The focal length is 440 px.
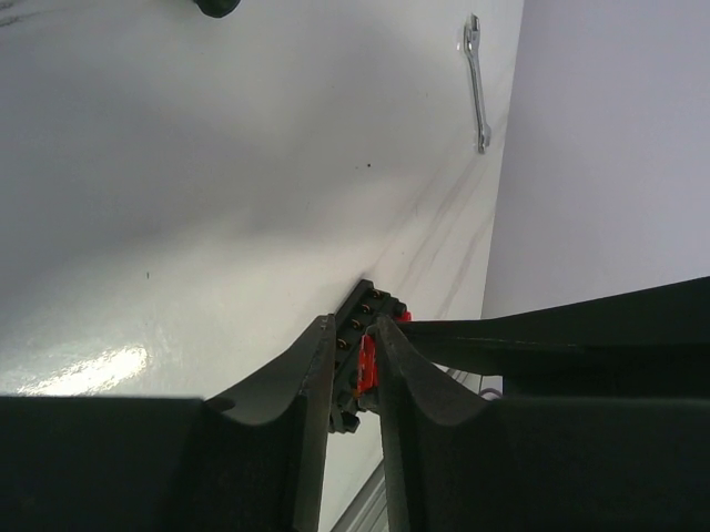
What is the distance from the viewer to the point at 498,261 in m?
0.71

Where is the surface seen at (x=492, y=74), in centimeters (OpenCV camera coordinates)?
(16.4, -23.2, 51.8)

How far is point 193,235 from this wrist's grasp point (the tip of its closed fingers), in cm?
6.6

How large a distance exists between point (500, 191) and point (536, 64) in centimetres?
18.5

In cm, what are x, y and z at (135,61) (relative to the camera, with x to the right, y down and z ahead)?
(-6.9, -6.5, 13.4)

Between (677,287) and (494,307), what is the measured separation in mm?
617

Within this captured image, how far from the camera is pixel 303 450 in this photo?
2.61 inches

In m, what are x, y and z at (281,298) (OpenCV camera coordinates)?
(-0.038, 0.016, 0.225)

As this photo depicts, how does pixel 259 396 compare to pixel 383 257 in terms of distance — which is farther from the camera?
pixel 383 257

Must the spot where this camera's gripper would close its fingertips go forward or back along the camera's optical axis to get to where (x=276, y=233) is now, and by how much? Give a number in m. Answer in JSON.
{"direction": "forward", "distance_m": 0.062}

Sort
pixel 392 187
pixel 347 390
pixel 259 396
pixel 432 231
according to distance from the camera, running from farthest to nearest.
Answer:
pixel 432 231 > pixel 392 187 > pixel 347 390 > pixel 259 396

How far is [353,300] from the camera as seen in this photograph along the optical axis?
287 millimetres

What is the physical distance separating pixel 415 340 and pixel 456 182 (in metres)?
0.34

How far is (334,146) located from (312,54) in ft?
0.16

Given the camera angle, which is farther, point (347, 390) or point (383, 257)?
point (383, 257)

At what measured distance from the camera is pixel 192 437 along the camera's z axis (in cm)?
3.3

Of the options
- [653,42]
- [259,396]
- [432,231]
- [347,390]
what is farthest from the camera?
[653,42]

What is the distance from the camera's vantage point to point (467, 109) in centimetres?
45.4

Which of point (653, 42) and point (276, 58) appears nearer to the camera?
point (276, 58)

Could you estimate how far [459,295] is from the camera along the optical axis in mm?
579

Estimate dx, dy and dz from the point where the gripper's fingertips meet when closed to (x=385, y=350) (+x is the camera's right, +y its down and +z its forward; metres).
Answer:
(0.014, 0.003, -0.041)

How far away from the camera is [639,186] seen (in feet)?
1.94

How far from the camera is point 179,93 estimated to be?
0.492ft

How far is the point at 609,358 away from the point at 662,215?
562mm

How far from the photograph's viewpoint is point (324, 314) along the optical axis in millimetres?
267

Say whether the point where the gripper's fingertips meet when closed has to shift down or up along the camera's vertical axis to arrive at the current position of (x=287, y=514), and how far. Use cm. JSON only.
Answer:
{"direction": "down", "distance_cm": 2.0}

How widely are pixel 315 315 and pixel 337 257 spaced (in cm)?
3.8
